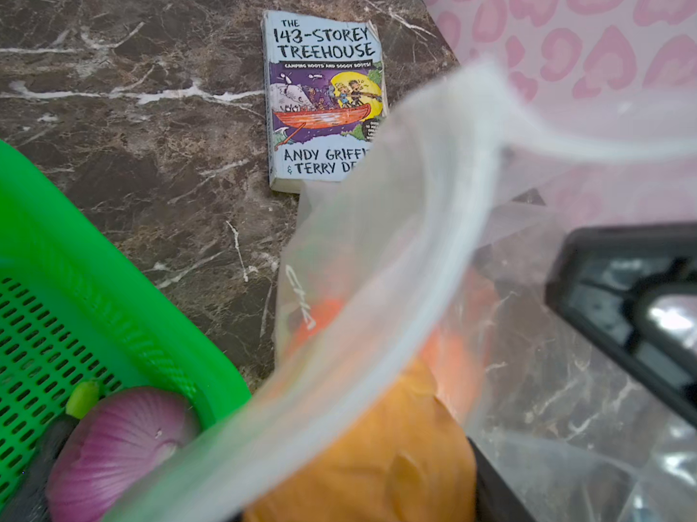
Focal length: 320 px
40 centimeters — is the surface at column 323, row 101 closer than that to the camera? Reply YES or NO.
YES

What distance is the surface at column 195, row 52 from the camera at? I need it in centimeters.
33.9 centimeters

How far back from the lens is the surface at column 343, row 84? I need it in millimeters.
358 millimeters

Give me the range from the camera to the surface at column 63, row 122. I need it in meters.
0.275 meters

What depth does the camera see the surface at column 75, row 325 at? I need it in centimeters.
23.2 centimeters

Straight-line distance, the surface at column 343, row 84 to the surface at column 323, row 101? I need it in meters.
0.035 meters

